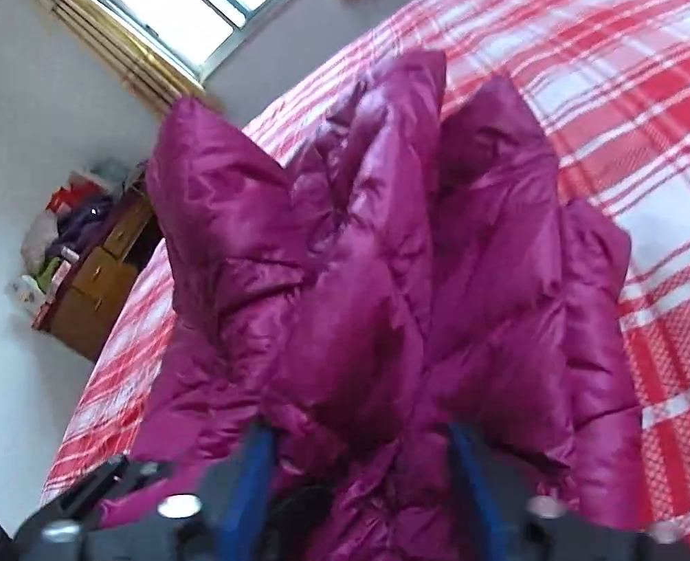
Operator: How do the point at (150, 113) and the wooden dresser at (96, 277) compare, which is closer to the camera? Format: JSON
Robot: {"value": "wooden dresser at (96, 277)"}
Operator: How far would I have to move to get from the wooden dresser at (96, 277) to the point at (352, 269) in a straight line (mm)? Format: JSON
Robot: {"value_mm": 2161}
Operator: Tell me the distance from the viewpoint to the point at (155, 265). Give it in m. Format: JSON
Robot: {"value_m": 0.974}
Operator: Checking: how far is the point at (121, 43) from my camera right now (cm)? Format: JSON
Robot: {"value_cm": 192.9}
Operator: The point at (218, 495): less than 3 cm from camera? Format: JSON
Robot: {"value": false}
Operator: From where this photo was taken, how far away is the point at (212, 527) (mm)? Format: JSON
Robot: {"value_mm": 70}
